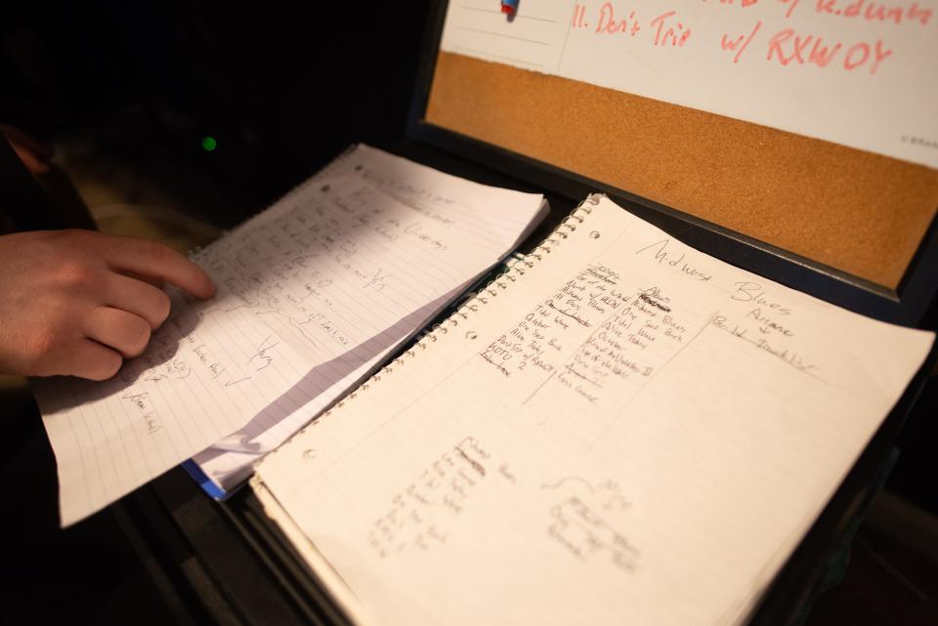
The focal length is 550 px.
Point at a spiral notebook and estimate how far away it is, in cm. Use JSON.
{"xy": [279, 325], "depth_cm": 26.3}
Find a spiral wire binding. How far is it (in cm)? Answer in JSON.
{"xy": [471, 302], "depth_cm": 24.0}
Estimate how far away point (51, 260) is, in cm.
24.4
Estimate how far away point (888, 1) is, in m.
0.198
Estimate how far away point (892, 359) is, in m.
0.187
